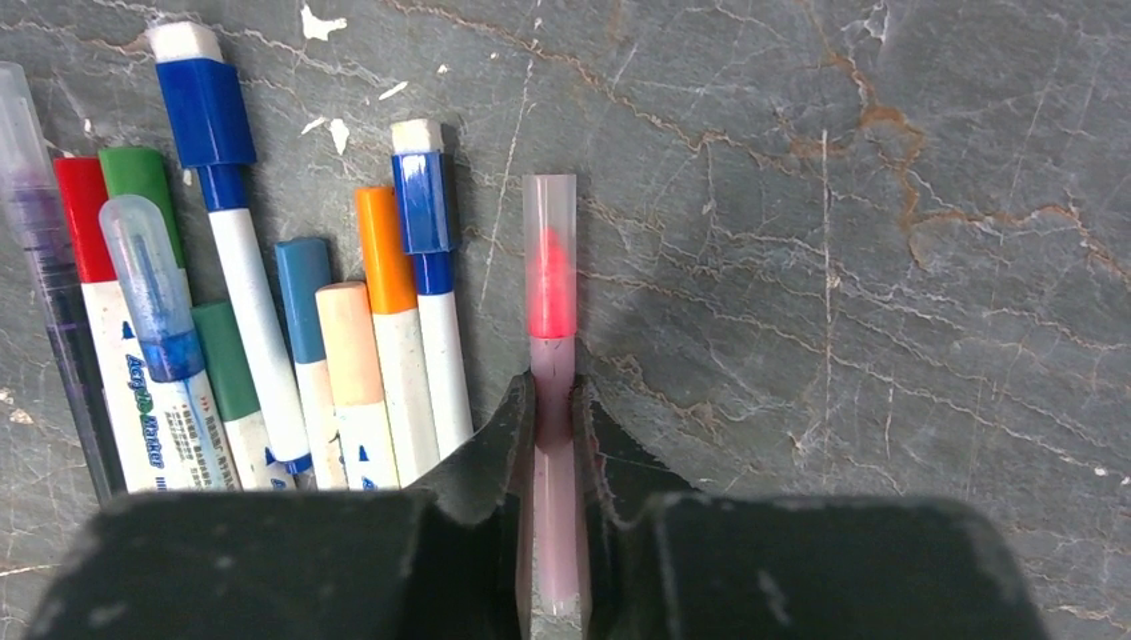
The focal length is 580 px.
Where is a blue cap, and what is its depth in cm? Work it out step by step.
Pixel: (300, 254)
Endpoints: (299, 239), (318, 360)
Span in the image = √((318 - 299)² + (360 - 239)²) = 122 px
Real span ≈ 3.1 cm
Depth = focal length · real span / span in the image = 580 · 3.1 / 122 = 14.7 cm
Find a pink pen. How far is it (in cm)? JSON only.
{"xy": [547, 190], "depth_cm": 13.3}
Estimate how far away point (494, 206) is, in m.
0.143
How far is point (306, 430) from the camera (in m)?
0.153
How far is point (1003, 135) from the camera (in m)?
0.131
